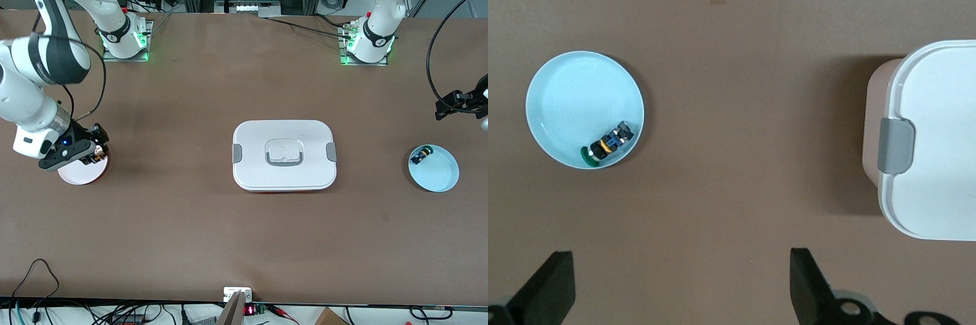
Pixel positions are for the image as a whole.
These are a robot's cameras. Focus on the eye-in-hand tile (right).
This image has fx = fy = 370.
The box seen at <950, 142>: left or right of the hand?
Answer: right
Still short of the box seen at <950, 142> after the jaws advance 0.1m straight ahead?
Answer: yes
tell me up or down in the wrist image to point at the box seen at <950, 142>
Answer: up
